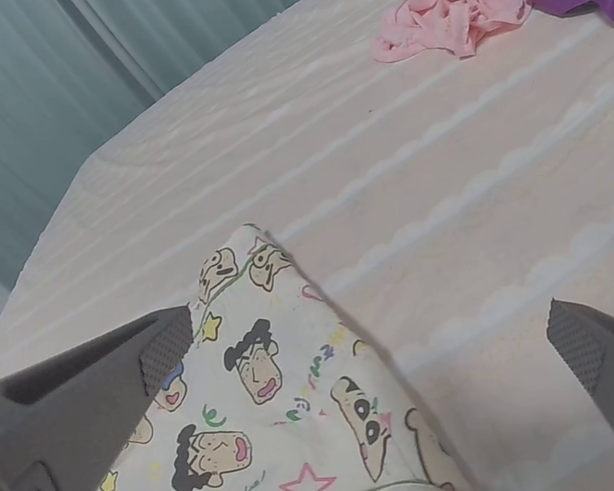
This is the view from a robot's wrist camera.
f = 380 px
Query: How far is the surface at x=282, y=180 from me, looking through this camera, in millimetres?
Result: 386 millimetres
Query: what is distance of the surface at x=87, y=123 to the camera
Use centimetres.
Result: 155.8 centimetres
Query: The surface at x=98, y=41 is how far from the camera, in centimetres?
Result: 130.1 centimetres
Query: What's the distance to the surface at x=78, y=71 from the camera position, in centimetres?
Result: 138.0 centimetres
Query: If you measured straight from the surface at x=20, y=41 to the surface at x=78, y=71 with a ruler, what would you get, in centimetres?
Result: 29.7 centimetres
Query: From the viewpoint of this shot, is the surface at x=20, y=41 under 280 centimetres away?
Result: Yes
